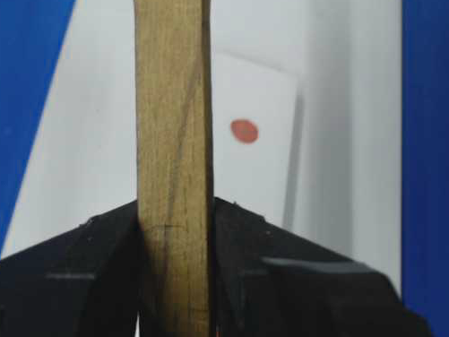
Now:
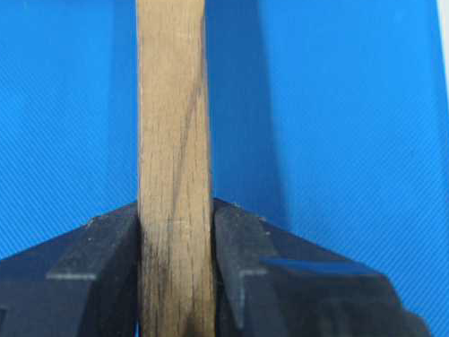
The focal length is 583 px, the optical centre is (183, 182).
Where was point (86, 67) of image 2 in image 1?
out of view
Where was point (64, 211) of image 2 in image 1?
out of view
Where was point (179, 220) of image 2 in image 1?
moved
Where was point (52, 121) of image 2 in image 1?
out of view
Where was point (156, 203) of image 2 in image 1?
moved
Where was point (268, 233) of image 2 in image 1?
on the gripper
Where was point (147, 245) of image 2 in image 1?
moved
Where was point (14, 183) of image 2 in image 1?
out of view
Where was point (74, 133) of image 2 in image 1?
out of view
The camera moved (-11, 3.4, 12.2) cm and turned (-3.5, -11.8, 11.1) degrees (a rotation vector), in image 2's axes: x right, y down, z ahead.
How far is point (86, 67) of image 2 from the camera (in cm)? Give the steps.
Match in image 1: out of view, so can't triangulate
Depth by eye ≈ 19.8 cm
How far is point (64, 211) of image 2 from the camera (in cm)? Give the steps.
Match in image 1: out of view, so can't triangulate
Depth by eye ≈ 18.1 cm
